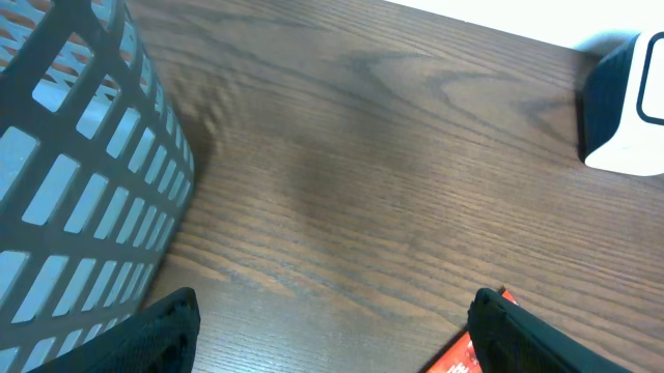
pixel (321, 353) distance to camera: 28.7 centimetres
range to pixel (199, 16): 37.6 centimetres
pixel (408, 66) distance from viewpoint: 38.2 centimetres
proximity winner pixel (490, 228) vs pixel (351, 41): pixel (490, 228)
